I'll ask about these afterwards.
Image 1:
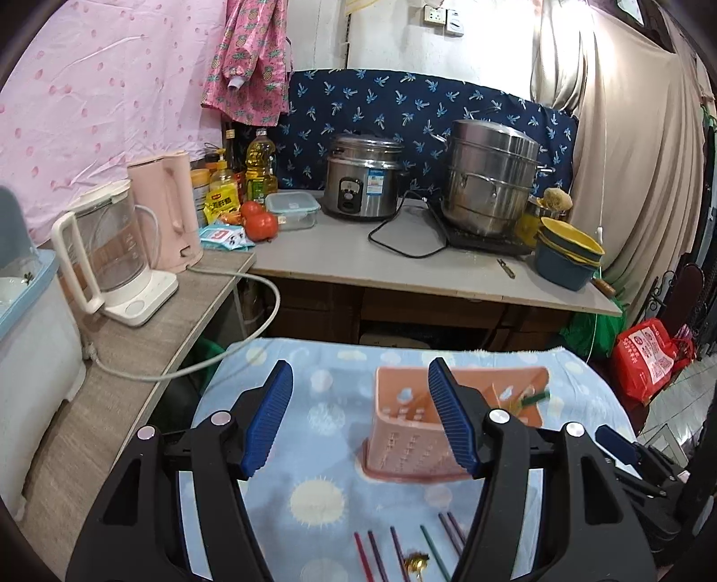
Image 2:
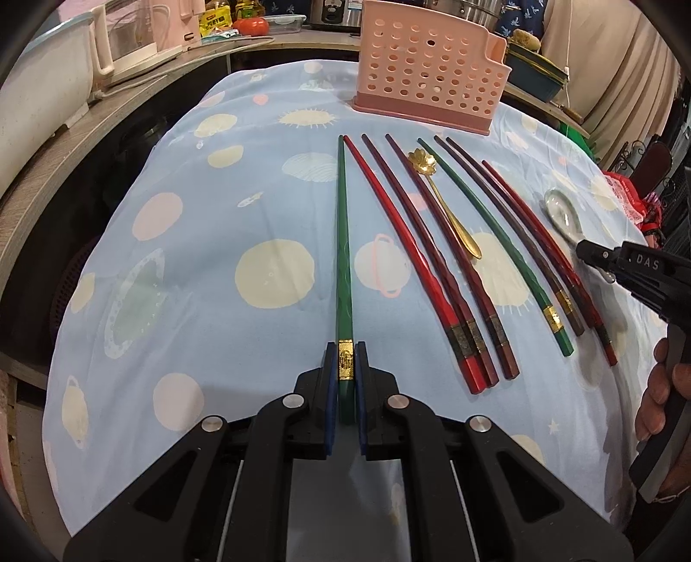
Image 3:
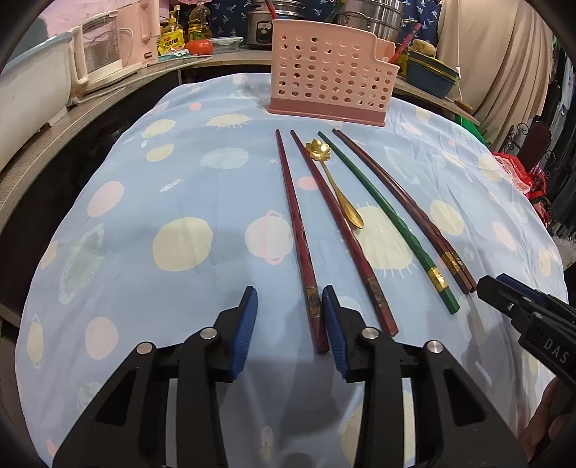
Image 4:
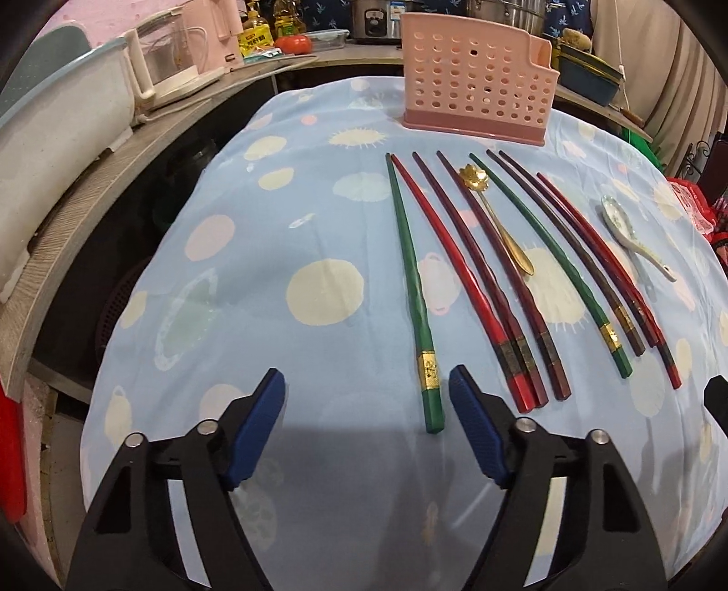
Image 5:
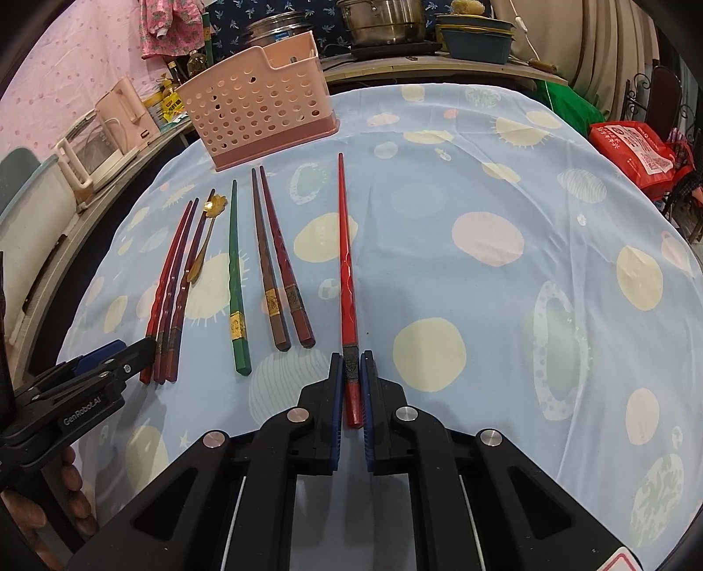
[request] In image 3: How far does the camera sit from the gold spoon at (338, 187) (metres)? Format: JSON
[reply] {"value_m": 0.191}
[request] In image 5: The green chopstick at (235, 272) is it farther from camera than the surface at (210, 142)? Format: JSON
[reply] {"value": false}
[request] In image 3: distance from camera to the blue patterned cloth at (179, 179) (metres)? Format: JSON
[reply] {"value_m": 0.180}
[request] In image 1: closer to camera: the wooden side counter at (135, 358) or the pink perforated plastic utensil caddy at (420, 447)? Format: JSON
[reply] {"value": "pink perforated plastic utensil caddy"}
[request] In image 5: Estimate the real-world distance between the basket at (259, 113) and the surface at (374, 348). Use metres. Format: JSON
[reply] {"value_m": 0.306}
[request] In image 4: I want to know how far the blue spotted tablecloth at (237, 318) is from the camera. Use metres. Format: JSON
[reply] {"value_m": 0.153}
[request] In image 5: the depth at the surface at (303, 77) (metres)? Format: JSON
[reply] {"value_m": 0.233}
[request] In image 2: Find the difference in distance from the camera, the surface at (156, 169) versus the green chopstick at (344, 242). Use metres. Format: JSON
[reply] {"value_m": 0.032}
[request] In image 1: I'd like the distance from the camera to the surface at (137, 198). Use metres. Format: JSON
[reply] {"value_m": 0.364}
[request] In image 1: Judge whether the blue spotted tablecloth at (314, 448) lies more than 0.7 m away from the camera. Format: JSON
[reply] {"value": false}
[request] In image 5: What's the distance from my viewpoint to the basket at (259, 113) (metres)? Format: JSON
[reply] {"value_m": 0.263}
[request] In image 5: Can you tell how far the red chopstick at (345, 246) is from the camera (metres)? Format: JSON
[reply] {"value_m": 0.170}
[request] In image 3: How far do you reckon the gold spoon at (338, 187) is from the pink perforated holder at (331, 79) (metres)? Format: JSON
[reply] {"value_m": 0.179}
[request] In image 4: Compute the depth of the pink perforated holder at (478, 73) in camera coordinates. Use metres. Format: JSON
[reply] {"value_m": 0.210}
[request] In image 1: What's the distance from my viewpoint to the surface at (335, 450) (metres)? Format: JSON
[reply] {"value_m": 0.299}
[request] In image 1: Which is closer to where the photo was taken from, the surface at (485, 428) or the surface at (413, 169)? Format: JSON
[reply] {"value": "surface at (485, 428)"}
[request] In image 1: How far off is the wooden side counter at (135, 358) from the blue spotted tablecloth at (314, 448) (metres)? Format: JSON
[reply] {"value_m": 0.287}
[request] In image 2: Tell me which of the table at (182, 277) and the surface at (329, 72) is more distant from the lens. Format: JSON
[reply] {"value": "surface at (329, 72)"}
